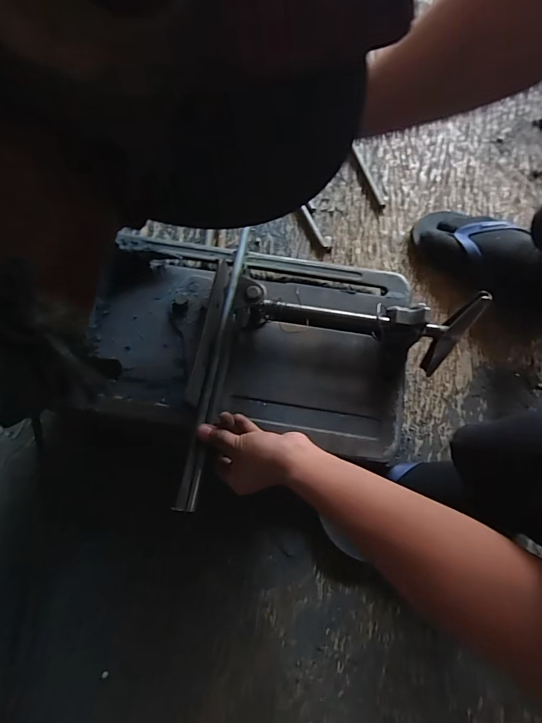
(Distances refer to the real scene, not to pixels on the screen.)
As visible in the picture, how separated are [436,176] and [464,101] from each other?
41.3 cm

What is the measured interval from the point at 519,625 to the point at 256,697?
1.174 feet

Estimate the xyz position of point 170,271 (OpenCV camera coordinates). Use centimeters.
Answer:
(-13.5, -12.1, 51.9)

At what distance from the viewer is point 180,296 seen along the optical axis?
1.620 ft

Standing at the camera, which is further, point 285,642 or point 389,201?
point 389,201

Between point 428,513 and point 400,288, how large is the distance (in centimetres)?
30.4

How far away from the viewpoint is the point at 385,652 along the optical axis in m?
0.466

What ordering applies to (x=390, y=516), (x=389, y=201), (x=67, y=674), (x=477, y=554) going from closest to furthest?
(x=477, y=554), (x=390, y=516), (x=67, y=674), (x=389, y=201)

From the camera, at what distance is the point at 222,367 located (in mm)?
475

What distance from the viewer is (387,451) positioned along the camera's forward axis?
18.18 inches

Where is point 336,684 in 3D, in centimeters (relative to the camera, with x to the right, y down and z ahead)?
(7.7, 38.0, 45.3)

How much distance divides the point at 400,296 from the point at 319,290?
0.107 meters

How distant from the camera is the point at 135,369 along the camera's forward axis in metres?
0.481

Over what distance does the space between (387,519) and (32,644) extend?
46.6cm

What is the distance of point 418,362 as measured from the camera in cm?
55.9

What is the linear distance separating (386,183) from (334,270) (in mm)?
237

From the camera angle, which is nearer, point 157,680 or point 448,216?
point 157,680

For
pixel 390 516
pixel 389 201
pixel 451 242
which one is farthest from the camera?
pixel 389 201

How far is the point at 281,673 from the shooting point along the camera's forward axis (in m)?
0.451

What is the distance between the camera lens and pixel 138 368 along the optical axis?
0.481m

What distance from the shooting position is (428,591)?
0.847ft

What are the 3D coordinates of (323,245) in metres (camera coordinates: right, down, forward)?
(0.082, -0.181, 0.604)

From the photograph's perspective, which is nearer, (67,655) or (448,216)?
(67,655)
